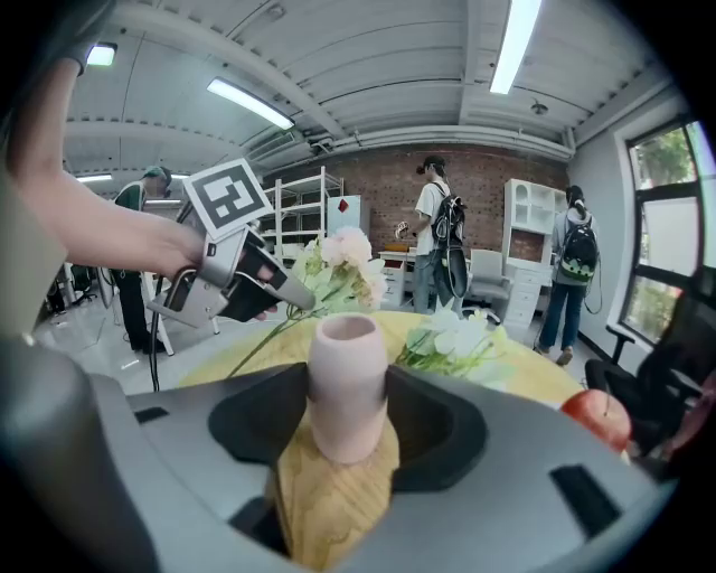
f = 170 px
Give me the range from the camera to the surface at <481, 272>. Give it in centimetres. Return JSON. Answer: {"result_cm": 192.1}
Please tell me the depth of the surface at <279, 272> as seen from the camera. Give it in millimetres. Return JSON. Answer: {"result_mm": 178}
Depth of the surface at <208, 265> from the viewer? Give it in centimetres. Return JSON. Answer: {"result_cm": 12.5}
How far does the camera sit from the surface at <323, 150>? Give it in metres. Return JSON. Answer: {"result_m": 2.554}
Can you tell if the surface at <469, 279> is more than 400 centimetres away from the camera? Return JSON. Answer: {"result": false}
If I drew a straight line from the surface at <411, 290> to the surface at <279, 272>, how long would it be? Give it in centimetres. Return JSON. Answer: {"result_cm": 262.2}
